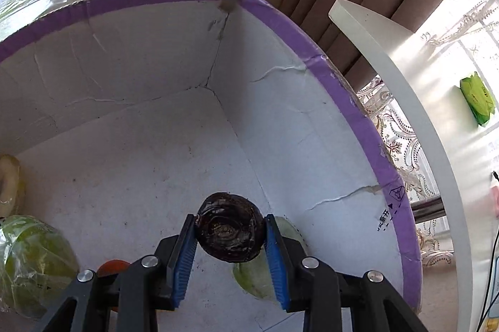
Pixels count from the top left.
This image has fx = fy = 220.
Query: narrower than 4 in, the dark wrinkled fruit located at (229, 234)? True or false?
Result: true
Query: What distance is the pale green fruit located at (254, 276) from the camera at? Roughly is fine. Tell me briefly.
Result: 5 in.
Query: what depth is the dark wrinkled fruit located at (229, 234) at
Roughly is fine. Tell me briefly.
Result: Around 4 in.
